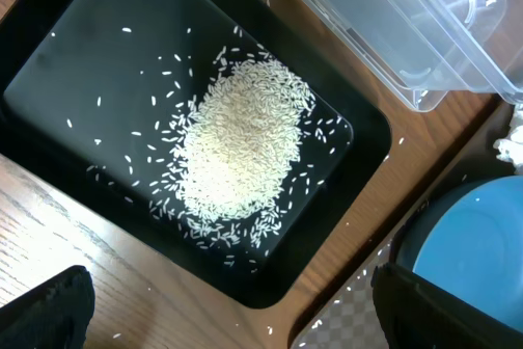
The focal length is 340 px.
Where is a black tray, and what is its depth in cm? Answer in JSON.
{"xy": [58, 58], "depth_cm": 24.6}
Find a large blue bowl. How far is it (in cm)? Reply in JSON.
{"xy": [490, 251], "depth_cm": 34.9}
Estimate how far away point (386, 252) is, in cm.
32.7
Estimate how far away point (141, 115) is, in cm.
26.3
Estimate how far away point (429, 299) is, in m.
0.068
